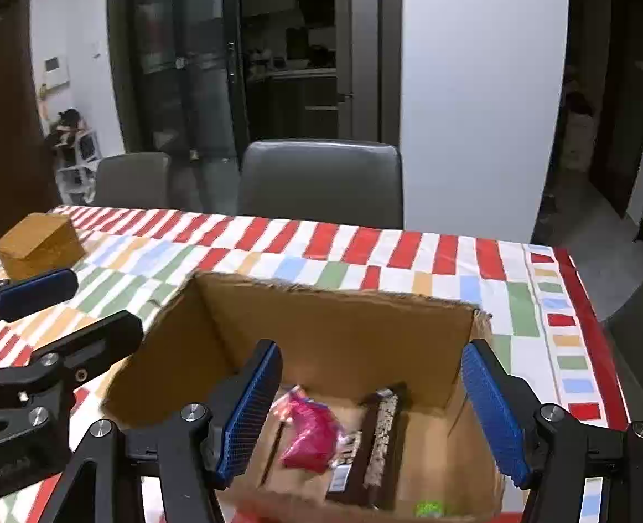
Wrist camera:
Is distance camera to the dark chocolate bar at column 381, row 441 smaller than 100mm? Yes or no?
no
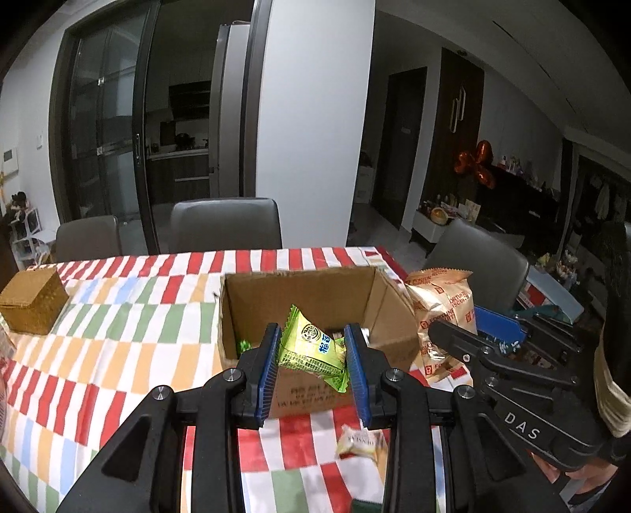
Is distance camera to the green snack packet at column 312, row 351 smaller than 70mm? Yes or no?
no
